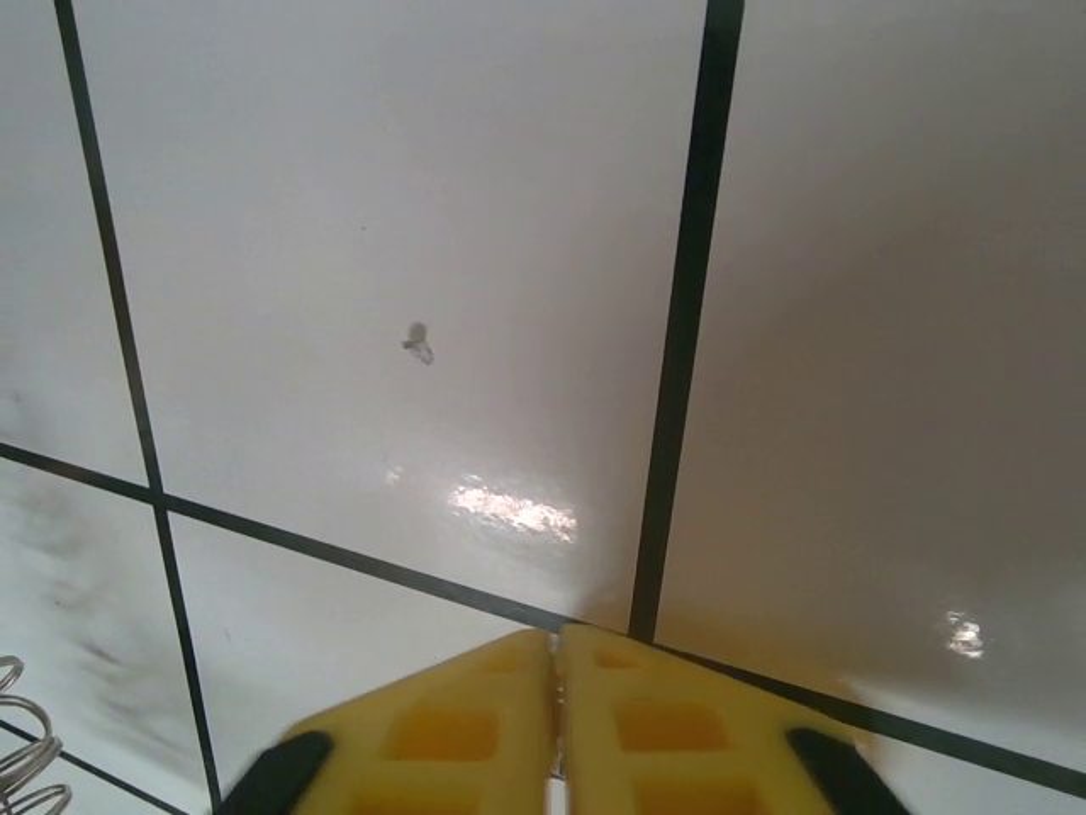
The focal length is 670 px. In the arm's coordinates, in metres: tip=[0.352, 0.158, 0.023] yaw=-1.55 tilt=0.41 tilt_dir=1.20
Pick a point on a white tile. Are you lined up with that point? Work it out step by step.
White tile: at (879, 525)
Where the gripper would land: (586, 613)
Gap right in the picture ≈ 0.038 m
Gap up in the picture ≈ 0.022 m
Picture right, in the arm's axes = (cos(yaw), sin(yaw)) = (cos(-1.55), sin(-1.55)) = (0.021, -1.000)
Picture up, in the arm's axes = (-sin(yaw), cos(yaw)) = (1.000, 0.021)
Move = gap right * picture right + gap up * picture up = 0.038 * (0.021, -1.000) + 0.022 * (1.000, 0.021) = (0.023, -0.038) m
Target = tip + move = (0.352, 0.158) + (0.023, -0.038) = (0.375, 0.120) m
Length of the move = sqrt(0.023^2 + (-0.038)^2) = 0.044 m
Lined up (within 0.02 m)? 0.044 >= 0.02, so no
